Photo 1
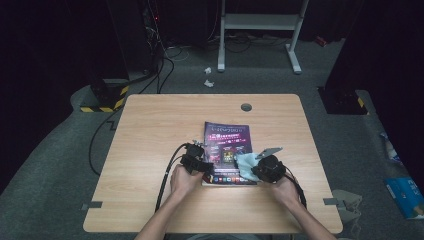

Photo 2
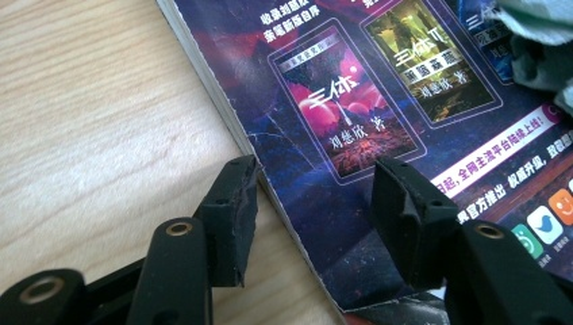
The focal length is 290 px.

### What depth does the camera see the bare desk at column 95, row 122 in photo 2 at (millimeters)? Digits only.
107

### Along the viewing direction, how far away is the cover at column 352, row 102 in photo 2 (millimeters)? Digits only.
105

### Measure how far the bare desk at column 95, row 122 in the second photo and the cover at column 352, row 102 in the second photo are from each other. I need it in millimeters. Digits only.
94

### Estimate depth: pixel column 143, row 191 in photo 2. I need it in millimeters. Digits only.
104

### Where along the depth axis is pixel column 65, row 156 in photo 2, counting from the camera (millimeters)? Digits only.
103

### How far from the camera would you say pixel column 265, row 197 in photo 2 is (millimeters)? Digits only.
97

